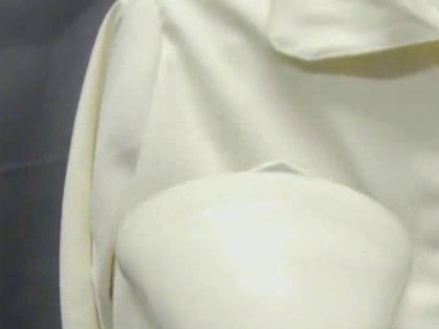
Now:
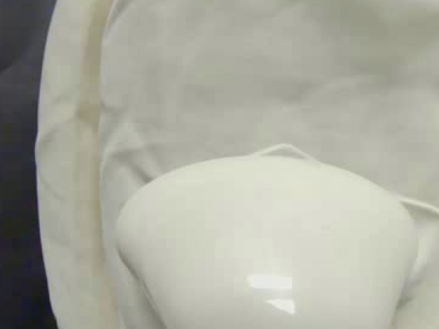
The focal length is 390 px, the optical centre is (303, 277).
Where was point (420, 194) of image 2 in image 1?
out of view
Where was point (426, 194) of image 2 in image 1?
out of view
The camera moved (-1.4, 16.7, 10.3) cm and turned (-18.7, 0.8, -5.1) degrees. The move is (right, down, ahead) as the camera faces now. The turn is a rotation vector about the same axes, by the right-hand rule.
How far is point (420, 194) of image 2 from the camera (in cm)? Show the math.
In image 1: out of view, so can't triangulate
Depth by eye ≈ 13.7 cm
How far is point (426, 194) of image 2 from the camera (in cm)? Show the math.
In image 1: out of view, so can't triangulate
Depth by eye ≈ 13.7 cm
